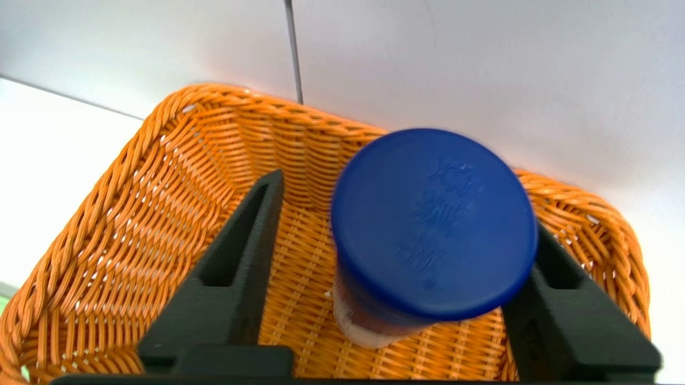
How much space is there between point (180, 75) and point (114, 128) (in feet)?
0.417

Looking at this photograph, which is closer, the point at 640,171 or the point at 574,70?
the point at 574,70

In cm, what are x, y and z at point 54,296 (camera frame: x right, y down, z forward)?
(-14.9, 5.2, 17.7)

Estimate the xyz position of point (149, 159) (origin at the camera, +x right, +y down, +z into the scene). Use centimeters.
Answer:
(-12.2, -2.2, 21.6)

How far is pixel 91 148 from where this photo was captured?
31.1 centimetres

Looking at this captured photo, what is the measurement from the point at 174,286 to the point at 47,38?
207 mm

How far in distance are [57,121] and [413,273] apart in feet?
1.273

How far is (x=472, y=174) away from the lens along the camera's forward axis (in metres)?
0.087

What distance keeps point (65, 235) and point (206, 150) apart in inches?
3.97

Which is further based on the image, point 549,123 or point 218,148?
point 218,148

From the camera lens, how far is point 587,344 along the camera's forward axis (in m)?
0.067

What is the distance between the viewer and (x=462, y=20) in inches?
5.87

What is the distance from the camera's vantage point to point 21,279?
0.256 metres

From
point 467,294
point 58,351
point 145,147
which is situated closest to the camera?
point 467,294

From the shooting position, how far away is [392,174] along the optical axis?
85 millimetres

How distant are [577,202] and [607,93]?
0.074m

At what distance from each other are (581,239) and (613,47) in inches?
4.80

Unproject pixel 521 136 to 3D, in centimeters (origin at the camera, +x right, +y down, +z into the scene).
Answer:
(9.9, -3.3, 19.4)

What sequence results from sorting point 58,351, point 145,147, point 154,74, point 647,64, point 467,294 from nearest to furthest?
point 467,294
point 647,64
point 58,351
point 145,147
point 154,74

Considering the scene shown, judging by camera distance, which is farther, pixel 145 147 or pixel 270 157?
pixel 270 157

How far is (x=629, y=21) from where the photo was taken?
0.128 meters

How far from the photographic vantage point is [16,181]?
0.294m

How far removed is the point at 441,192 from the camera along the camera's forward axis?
8.4cm
